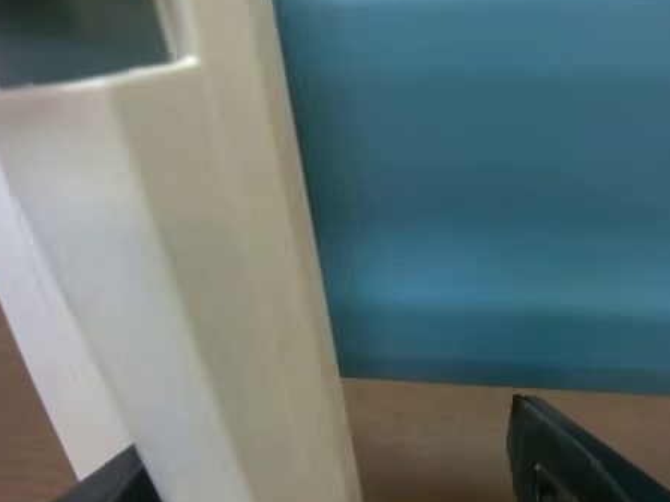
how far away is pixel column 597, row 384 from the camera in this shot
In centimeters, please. 8.7 centimeters
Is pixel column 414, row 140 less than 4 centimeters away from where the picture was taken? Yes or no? no
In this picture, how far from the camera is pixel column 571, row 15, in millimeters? 63 millimeters
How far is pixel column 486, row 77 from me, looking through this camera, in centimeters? 6.8 centimeters
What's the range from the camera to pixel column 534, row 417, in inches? 3.3 inches
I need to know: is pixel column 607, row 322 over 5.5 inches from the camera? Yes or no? no
